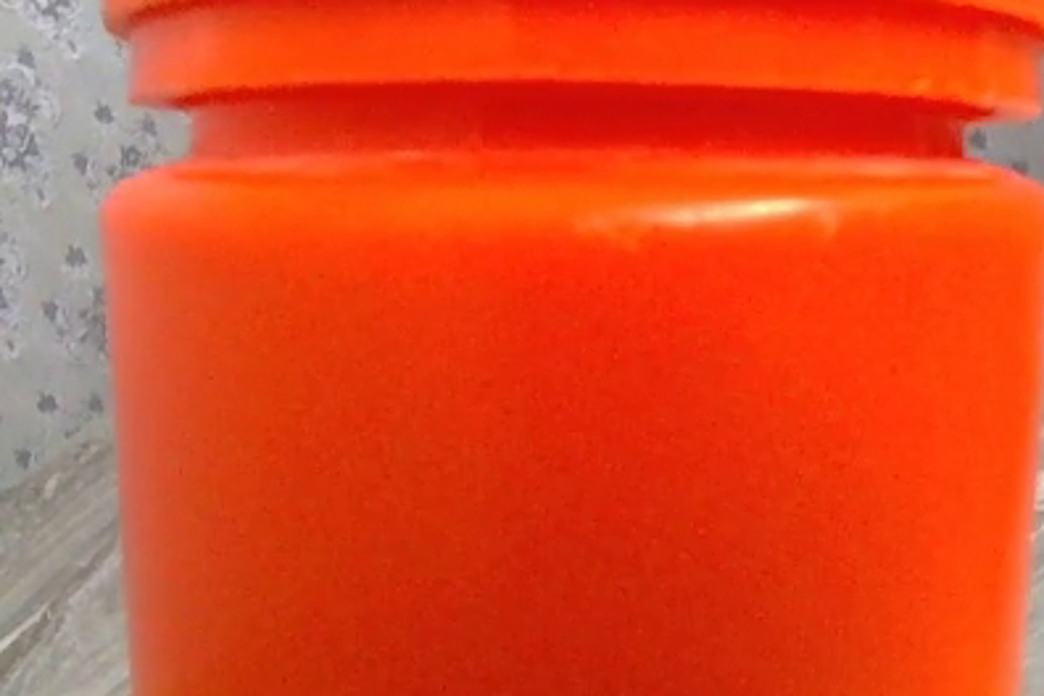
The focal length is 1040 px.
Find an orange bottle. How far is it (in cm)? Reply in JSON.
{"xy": [578, 301], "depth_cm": 4.3}
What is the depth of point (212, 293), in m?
0.047
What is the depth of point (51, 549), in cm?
50.7
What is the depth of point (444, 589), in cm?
4.6
